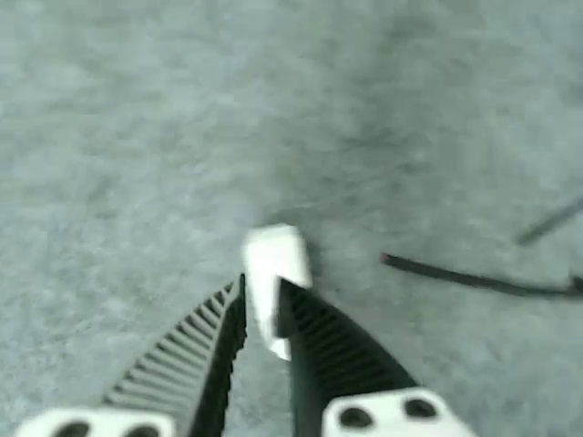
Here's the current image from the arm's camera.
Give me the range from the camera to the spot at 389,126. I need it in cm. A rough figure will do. Approx. 19 cm
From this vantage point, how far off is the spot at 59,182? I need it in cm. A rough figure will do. Approx. 18 cm
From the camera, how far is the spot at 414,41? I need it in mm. Approx. 189 mm
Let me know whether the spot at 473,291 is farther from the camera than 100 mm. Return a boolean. True
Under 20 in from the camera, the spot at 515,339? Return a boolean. True
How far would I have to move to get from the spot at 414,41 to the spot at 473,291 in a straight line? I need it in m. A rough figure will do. Approx. 0.12 m
